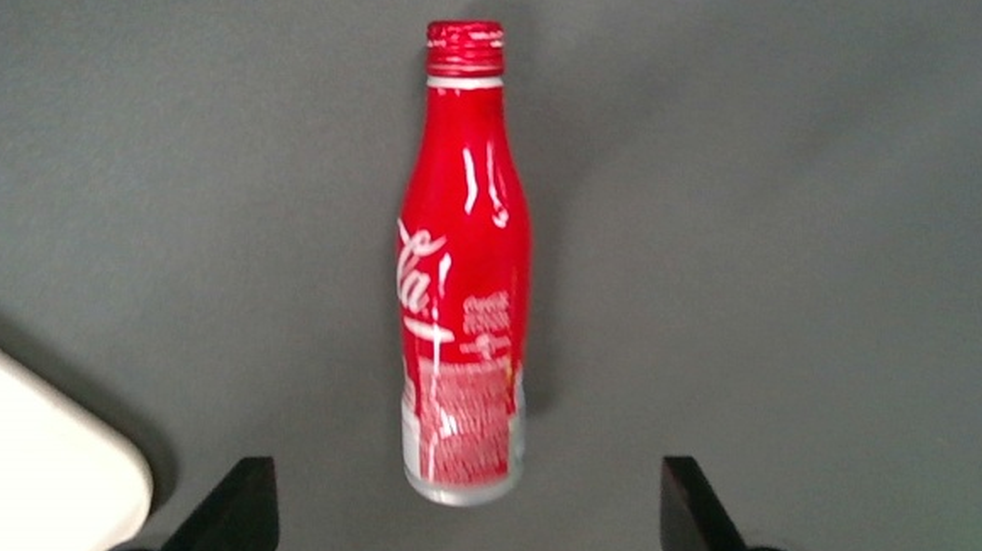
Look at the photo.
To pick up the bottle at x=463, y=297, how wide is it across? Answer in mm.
51 millimeters
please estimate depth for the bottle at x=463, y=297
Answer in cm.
23.7 centimeters
